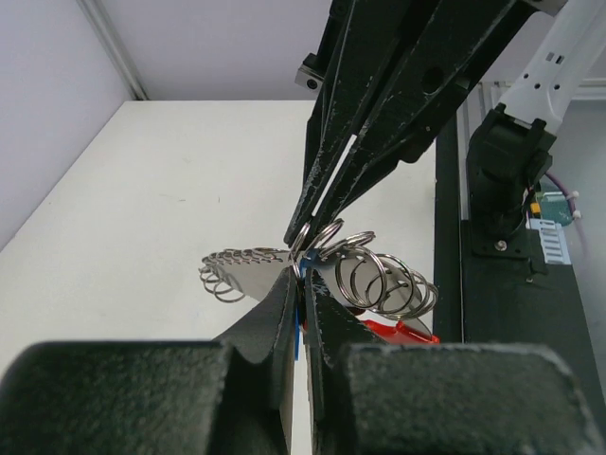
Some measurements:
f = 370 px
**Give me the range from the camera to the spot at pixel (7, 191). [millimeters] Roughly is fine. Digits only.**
615

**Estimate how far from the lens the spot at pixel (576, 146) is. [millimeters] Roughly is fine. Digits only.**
582

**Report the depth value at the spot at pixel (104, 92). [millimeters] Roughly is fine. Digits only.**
795

